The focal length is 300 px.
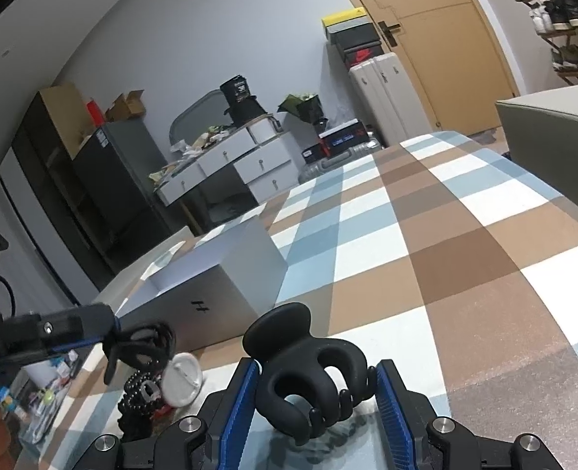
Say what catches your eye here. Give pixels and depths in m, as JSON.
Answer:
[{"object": "bedspread", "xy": [482, 266], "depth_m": 0.158}]

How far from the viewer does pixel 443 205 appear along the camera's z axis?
254 millimetres

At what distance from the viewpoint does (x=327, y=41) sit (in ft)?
5.952

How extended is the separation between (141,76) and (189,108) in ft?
2.053

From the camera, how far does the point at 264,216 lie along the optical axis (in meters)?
0.587

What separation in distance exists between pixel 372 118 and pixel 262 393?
5.886 feet

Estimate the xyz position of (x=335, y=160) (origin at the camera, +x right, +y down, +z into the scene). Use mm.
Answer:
(228, -383, 1491)

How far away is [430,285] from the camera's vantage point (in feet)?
0.561

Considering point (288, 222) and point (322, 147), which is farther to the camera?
point (322, 147)

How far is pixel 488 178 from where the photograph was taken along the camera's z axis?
0.828ft

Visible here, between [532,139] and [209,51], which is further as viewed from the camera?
[209,51]

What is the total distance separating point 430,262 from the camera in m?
0.192

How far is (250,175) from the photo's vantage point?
1857 mm

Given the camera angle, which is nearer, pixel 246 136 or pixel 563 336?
pixel 563 336

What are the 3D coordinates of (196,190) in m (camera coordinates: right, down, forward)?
(-0.757, -0.378, 2.384)

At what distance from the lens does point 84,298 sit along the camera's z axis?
265.1 centimetres

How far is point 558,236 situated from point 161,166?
2.538 metres

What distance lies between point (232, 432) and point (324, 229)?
0.960ft
